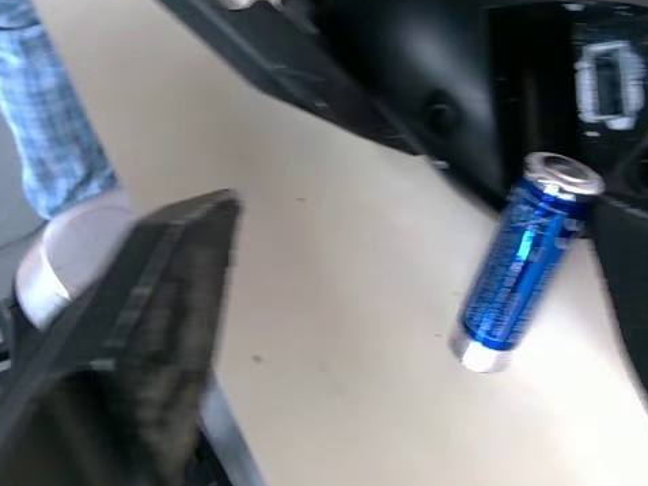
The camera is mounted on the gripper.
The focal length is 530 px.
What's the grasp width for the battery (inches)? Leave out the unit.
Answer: 0.5
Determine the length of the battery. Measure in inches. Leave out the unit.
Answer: 1.9
